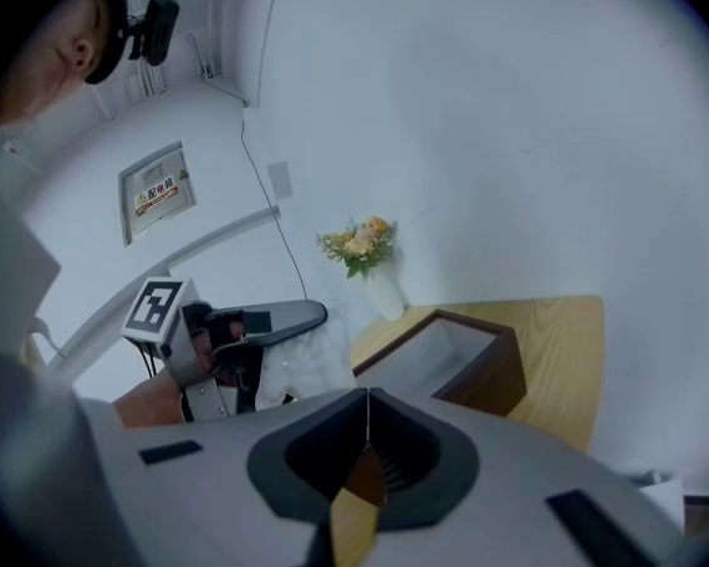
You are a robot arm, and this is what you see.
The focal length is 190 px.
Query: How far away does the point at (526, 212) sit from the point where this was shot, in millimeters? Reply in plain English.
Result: Measured from the camera, the point at (526, 212) is 212 millimeters away.
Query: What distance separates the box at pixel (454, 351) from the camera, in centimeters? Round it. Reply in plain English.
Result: From the viewpoint of this photo, the box at pixel (454, 351) is 24 centimeters away.
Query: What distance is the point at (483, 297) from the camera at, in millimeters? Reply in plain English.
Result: Relative to the camera, the point at (483, 297) sits at a depth of 348 millimeters.
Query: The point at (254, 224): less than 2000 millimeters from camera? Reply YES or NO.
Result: YES.
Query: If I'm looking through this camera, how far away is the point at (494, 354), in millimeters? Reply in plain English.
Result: The camera sees the point at (494, 354) at a depth of 127 millimeters.
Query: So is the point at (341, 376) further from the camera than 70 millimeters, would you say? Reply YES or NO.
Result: YES.
